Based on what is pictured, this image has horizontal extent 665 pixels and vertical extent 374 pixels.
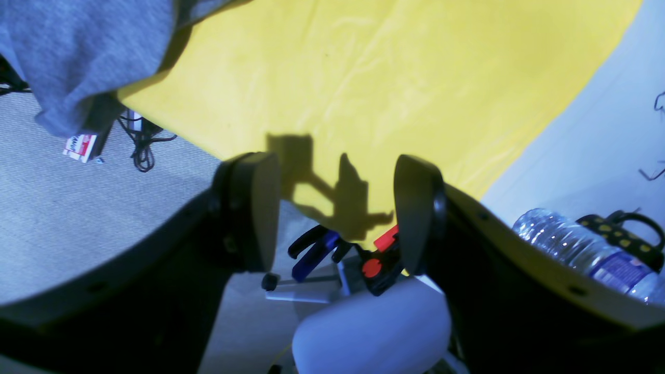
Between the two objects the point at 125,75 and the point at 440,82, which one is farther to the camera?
the point at 440,82

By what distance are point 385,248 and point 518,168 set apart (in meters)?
0.184

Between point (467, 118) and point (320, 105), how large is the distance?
0.150m

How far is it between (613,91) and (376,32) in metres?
0.300

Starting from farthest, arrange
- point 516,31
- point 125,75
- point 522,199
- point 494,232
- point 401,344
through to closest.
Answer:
1. point 401,344
2. point 522,199
3. point 516,31
4. point 125,75
5. point 494,232

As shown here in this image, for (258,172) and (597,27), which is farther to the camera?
(597,27)

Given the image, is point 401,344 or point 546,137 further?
point 401,344

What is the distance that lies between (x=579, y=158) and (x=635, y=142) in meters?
0.094

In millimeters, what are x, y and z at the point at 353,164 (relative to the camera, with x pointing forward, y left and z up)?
(266, -17, 22)

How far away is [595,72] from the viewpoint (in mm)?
299

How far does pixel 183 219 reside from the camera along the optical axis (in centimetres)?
7.9

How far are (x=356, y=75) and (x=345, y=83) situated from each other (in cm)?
1.1

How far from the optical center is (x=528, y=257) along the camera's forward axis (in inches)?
2.51

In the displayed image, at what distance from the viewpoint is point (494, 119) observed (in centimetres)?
29.0

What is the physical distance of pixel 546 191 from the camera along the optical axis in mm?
364

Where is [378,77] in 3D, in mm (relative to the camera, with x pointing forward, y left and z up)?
(237, -37, 92)

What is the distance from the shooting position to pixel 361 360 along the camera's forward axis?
1.893ft

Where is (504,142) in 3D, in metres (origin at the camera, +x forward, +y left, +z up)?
(0.306, -0.184, 0.048)

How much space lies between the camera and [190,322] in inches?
2.98

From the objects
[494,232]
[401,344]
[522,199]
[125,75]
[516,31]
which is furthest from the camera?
[401,344]

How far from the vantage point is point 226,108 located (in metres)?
0.214

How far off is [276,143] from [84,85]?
0.128m

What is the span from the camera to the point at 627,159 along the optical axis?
1.251 feet
